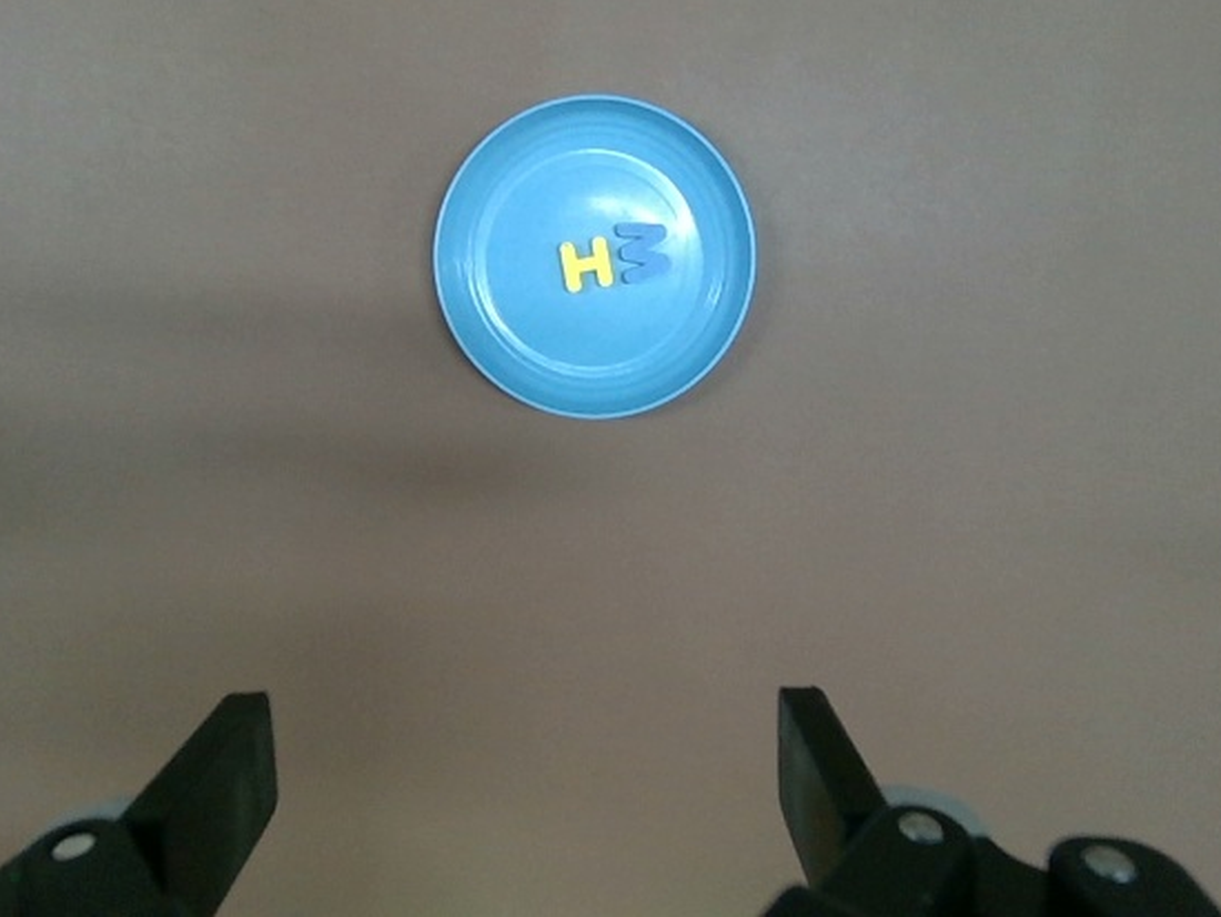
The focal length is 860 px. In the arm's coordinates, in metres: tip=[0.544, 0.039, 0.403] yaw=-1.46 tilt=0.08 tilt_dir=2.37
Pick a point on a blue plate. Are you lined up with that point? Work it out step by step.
Blue plate: pixel (596, 245)
Going straight down, the gripper lands at: (600, 376)
Offset right in the image ~ -0.002 m
Offset up in the image ~ 0.084 m
Image right, in the arm's axes = (cos(yaw), sin(yaw)) = (cos(-1.46), sin(-1.46)) = (0.111, -0.994)
Image up, in the arm's axes = (-sin(yaw), cos(yaw)) = (0.994, 0.111)
Move = offset right * image right + offset up * image up = -0.002 * (0.111, -0.994) + 0.084 * (0.994, 0.111) = (0.083, 0.011) m
Target = tip + move = (0.544, 0.039) + (0.083, 0.011) = (0.627, 0.050) m
Length of the move = sqrt(0.083**2 + 0.011**2) = 0.084 m
Lined up (within 0.02 m)? 0.084 >= 0.02, so no
